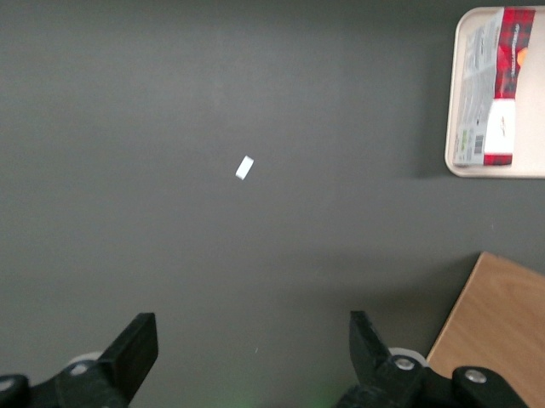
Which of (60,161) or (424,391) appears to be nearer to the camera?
(424,391)

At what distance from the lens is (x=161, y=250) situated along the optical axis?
2.037ft

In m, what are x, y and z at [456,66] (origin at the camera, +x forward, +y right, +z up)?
(0.544, 0.301, 0.235)

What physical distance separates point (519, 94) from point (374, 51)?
0.250 metres

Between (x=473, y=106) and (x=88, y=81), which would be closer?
(x=473, y=106)

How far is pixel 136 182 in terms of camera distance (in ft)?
1.981

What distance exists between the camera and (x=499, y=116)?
0.457 metres

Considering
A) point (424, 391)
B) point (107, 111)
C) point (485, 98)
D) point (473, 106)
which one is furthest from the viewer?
point (107, 111)

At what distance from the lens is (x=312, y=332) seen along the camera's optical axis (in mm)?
628

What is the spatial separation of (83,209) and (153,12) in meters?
0.375

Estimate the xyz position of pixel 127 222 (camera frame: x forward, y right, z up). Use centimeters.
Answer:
(61.7, -27.7, -2.6)

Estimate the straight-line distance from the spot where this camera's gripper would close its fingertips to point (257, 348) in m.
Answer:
0.525

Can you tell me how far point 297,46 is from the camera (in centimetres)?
55.3

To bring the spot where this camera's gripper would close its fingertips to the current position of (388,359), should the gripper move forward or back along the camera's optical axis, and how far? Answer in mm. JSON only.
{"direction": "back", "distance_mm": 57}

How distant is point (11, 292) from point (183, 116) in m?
0.496

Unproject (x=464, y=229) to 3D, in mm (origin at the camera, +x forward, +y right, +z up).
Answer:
(582, 336, -38)

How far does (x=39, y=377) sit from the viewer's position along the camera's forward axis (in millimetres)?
678

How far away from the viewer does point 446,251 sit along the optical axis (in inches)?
23.23

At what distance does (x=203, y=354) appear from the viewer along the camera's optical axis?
649 millimetres

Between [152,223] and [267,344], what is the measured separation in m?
0.319

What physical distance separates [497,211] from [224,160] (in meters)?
0.489

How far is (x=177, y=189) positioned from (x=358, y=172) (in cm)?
32.5

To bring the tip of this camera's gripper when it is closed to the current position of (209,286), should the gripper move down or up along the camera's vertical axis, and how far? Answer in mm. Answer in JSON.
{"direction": "down", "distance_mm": 95}

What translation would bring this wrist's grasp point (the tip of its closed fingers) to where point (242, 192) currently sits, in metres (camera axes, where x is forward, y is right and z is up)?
(0.432, -0.047, 0.081)

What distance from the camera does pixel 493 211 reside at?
1.885ft

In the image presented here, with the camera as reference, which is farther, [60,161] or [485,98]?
[60,161]

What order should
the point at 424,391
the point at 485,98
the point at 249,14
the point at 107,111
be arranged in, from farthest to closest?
the point at 107,111, the point at 249,14, the point at 485,98, the point at 424,391
